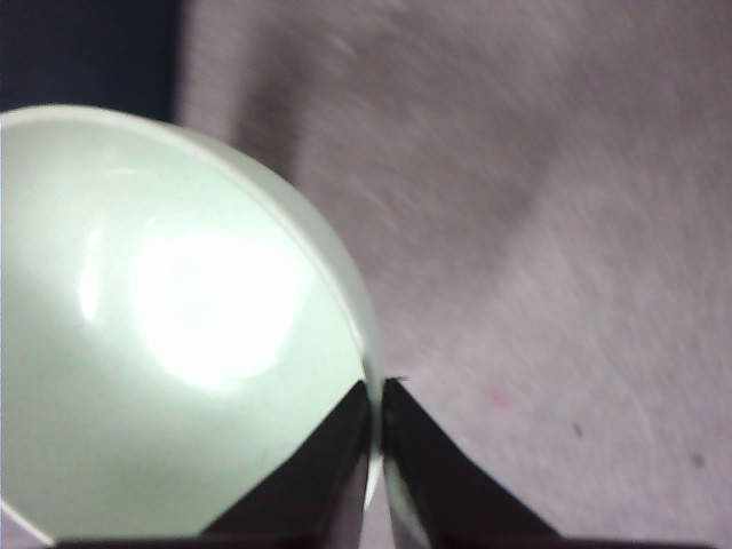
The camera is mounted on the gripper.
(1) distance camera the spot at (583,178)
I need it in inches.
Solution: About 9 in
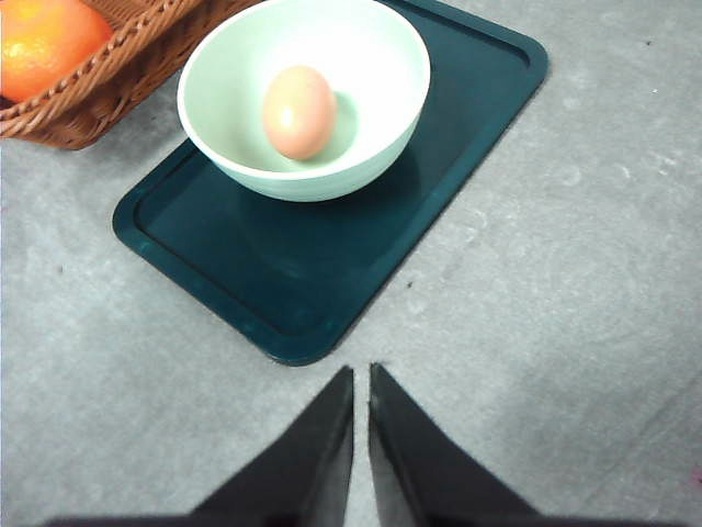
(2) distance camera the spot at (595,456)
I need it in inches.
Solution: About 9 in
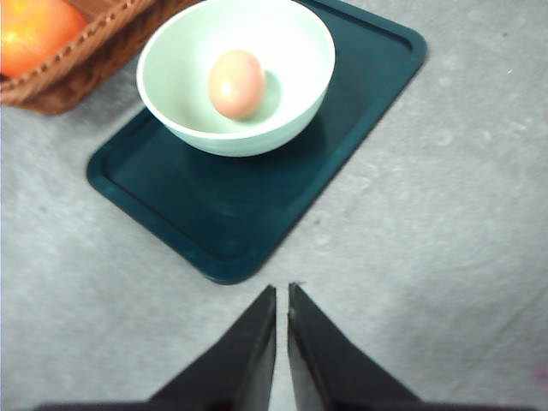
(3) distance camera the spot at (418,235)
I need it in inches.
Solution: About 10 in
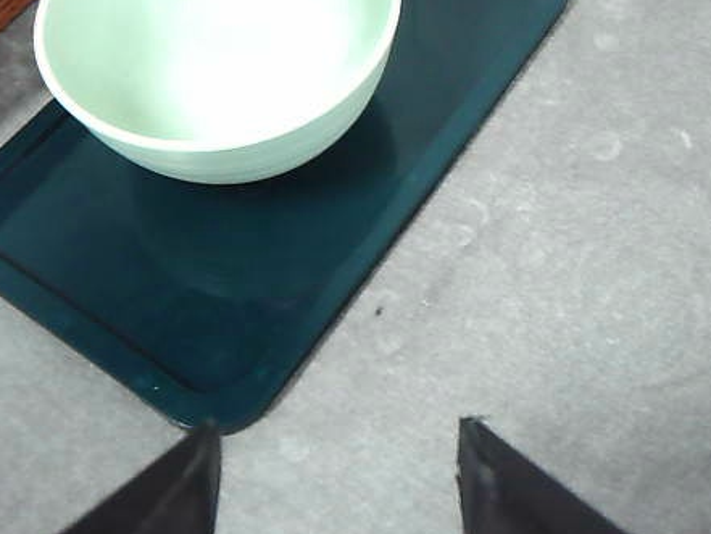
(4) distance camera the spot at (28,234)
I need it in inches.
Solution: About 11 in
